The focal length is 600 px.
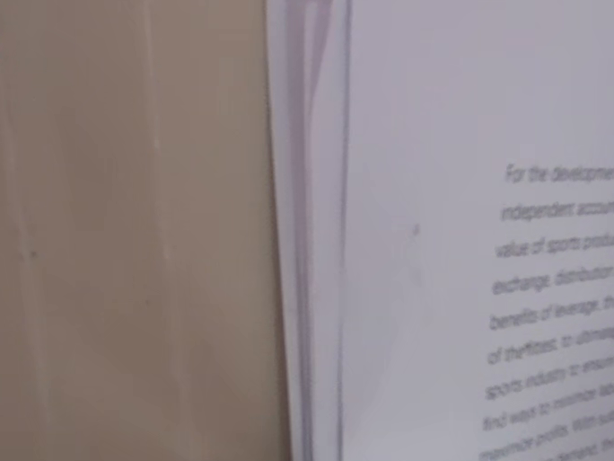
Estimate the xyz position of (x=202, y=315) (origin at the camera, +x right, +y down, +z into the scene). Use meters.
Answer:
(-0.018, 0.014, 0.101)

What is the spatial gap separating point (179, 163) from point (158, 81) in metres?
0.01

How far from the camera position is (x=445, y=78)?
118 millimetres

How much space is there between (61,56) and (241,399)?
59 mm

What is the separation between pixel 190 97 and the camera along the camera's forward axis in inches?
3.83

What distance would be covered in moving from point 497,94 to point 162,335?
0.08 meters

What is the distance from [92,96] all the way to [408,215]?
0.06m

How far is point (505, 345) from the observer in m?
0.13

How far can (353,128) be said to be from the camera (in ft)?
0.36

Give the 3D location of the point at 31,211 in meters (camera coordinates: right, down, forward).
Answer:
(-0.041, -0.002, 0.088)

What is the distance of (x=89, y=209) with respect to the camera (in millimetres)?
92

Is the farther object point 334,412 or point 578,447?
point 578,447

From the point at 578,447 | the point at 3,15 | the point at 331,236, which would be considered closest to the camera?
the point at 3,15

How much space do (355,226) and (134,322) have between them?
43 mm

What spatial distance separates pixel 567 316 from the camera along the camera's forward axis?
136 mm

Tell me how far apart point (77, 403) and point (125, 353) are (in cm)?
1.0

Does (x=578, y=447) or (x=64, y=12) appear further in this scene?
(x=578, y=447)

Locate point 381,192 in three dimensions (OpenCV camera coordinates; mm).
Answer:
(13, -6, 114)

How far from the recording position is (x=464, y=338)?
124 millimetres

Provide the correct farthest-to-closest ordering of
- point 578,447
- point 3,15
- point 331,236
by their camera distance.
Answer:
1. point 578,447
2. point 331,236
3. point 3,15

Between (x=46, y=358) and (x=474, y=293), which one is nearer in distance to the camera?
(x=46, y=358)

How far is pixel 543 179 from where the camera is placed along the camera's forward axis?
130 mm

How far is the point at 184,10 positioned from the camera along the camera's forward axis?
0.10 meters
